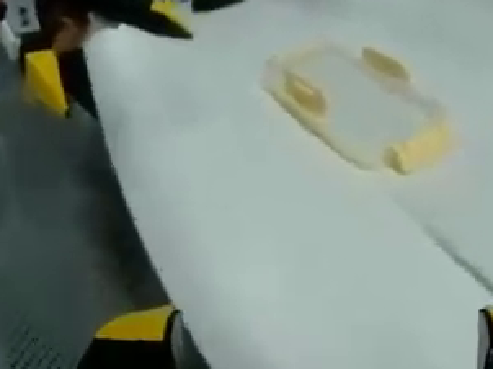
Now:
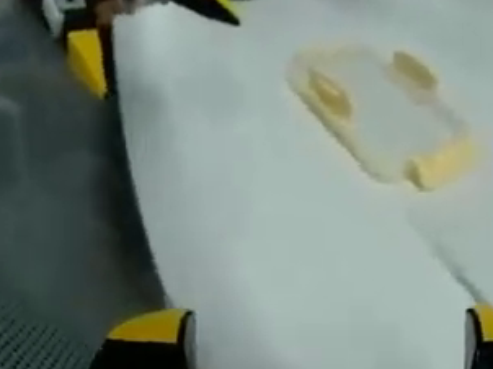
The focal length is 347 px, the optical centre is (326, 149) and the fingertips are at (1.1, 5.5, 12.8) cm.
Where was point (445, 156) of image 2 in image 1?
[421, 141]
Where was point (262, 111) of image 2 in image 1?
[238, 117]
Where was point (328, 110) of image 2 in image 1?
[304, 109]
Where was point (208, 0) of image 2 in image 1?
[159, 18]
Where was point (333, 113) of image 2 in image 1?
[309, 111]
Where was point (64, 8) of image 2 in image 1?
[20, 33]
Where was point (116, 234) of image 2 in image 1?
[114, 257]
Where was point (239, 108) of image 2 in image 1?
[215, 117]
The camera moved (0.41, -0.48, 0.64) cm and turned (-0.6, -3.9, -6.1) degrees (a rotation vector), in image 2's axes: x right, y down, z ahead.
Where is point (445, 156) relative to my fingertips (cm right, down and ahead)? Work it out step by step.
Same point in image 1: (421, 141)
Lens distortion: small
With the camera's turn undone = (421, 141) rotated by (0.6, 3.9, 6.1) degrees = (447, 149)
Parallax in y = 149 - 156 = -7 px, too small to triangulate
Estimated depth ≈ 26.3 cm
Right of the camera ≈ 9.4 cm
Down from the camera ≈ 0.6 cm
From the fingertips = (right, down, depth) - fingertips = (9.4, 0.6, 26.3) - (1.1, 5.5, 12.8) = (8.3, -4.9, 13.5) cm
Would the fingertips close on that exact spot? no
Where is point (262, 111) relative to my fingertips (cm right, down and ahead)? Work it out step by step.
Same point in image 1: (238, 117)
Lens distortion: small
With the camera's turn undone = (238, 117) rotated by (0.6, 3.9, 6.1) degrees = (267, 106)
Parallax in x = 267 - 262 = 5 px, too small to triangulate
Estimated depth ≈ 30.1 cm
Right of the camera = (x - centre x) · depth / focal length = (262 - 326) · 30.1 / 347 = -5.6 cm
Down from the camera = (y - centre y) · depth / focal length = (111 - 149) · 30.1 / 347 = -3.3 cm
From the fingertips = (right, down, depth) - fingertips = (-5.6, -3.3, 30.1) - (1.1, 5.5, 12.8) = (-6.7, -8.8, 17.3) cm
Would the fingertips close on that exact spot? no
